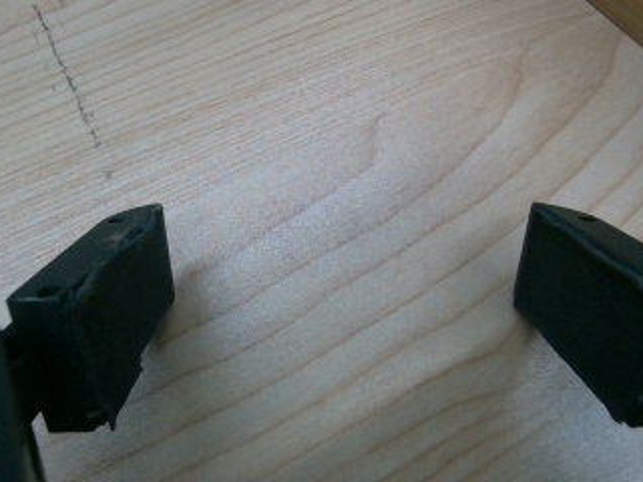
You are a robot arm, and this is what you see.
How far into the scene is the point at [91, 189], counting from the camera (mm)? 110
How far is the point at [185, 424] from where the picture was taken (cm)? 8.8
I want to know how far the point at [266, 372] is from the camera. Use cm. 9.3
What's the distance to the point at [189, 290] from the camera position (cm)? 10.0
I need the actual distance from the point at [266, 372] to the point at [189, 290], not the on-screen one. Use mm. 26
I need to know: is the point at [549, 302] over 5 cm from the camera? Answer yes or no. Yes.
